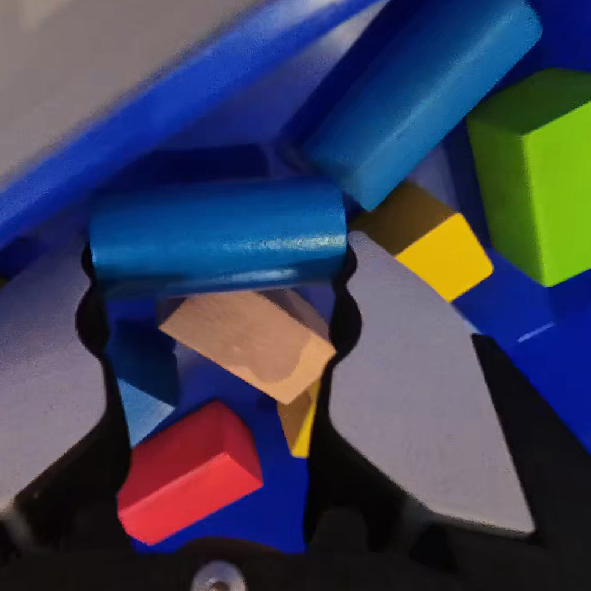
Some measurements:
[request] For this image, is the camera closer to the open blue bin @ (210, 68) or not, when compared with the spot at pixel (472, 387)?
(1) No
(2) Yes
[reply] 2
[request] Give me the depth of the blue cylinder @ (217, 235).
(1) 10.9 cm
(2) 7.0 cm
[reply] 1
[request] The blue cylinder @ (217, 235) from the spot at pixel (555, 84), distance?
(1) 35.5 cm
(2) 20.2 cm
(3) 11.5 cm
[reply] 3
[request] Find the depth of the spot at pixel (2, 3).
(1) 45.9 cm
(2) 22.2 cm
(3) 10.7 cm
(4) 5.2 cm
[reply] 3
[request] how far the open blue bin @ (210, 68) from the spot at pixel (2, 3)
(1) 22.6 cm
(2) 2.5 cm
(3) 10.8 cm
(4) 5.2 cm
[reply] 3
